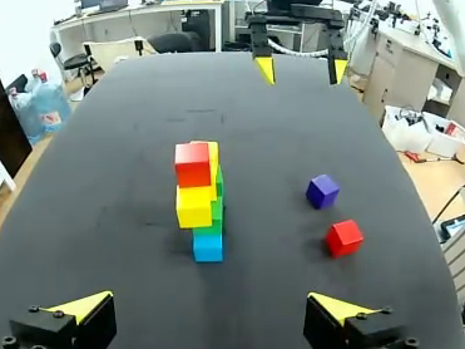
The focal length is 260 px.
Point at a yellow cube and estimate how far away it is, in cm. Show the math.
Pixel: (192, 201)
Opposite edges: (193, 188), (193, 227)
Size in the image = 227 − 188 = 39 px
Physical size ≈ 3.6 cm
Depth = focal length × physical size ÷ size in the image = 260 × 3.6 ÷ 39 = 24.0 cm
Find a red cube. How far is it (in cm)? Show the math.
Pixel: (192, 156)
Opposite edges: (190, 144), (194, 186)
Size in the image = √((194 − 190)² + (186 − 144)²) = 42 px
Physical size ≈ 3.9 cm
Depth = focal length × physical size ÷ size in the image = 260 × 3.9 ÷ 42 = 24.1 cm
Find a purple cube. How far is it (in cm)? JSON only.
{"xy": [323, 191], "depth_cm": 31.3}
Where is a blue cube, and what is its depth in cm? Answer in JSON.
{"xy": [206, 244], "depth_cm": 27.2}
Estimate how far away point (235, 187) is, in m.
0.364
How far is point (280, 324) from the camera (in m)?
0.241
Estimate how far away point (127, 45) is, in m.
1.331
